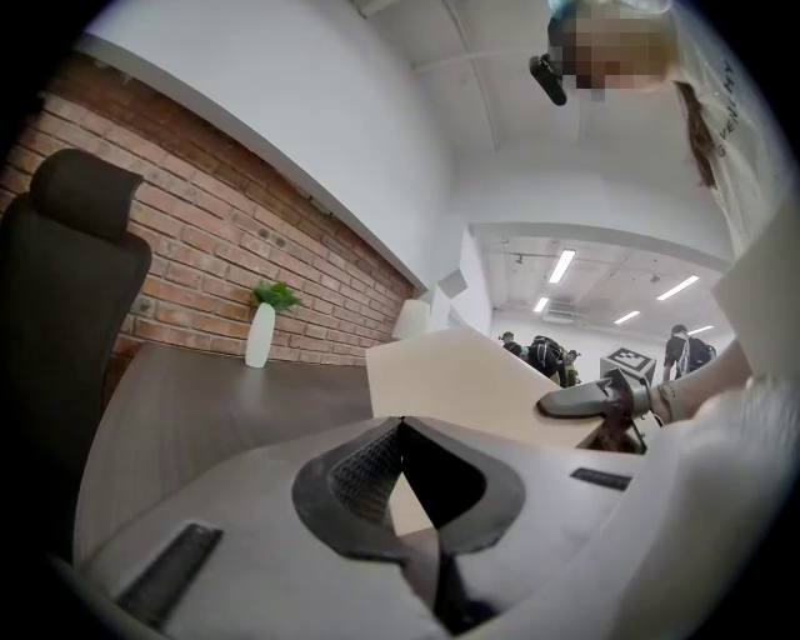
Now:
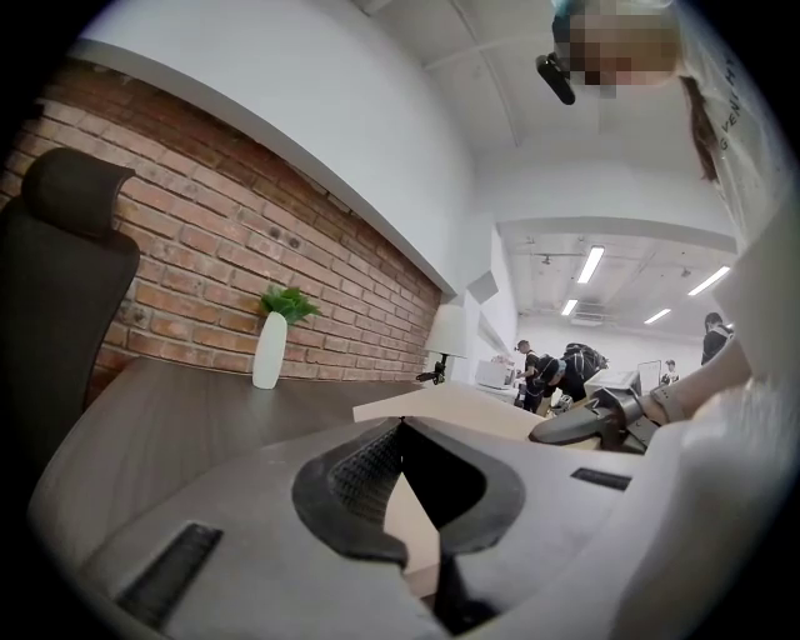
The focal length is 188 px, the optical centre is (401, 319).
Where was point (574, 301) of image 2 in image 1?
[546, 299]
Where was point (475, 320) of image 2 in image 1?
[445, 313]
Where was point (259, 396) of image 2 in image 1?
[251, 375]
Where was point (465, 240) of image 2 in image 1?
[438, 239]
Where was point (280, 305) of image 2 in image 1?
[270, 297]
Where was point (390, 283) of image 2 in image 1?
[365, 278]
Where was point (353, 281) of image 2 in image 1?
[331, 276]
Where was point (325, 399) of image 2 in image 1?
[306, 377]
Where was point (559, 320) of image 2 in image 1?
[531, 316]
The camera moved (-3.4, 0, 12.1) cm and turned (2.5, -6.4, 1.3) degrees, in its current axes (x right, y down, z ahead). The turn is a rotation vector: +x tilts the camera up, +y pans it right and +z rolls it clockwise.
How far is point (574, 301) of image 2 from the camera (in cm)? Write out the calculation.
Same point in image 1: (546, 299)
Lens distortion: too large to triangulate
Depth by eye ≈ 366.1 cm
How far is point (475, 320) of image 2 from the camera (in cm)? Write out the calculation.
Same point in image 1: (445, 313)
Lens distortion: small
Corrected for the turn = (445, 313) rotated by (-2.5, 6.4, -1.3) degrees = (468, 320)
Parallax in x = 468 − 475 = -7 px, too small to triangulate
Depth by eye ≈ 156.4 cm
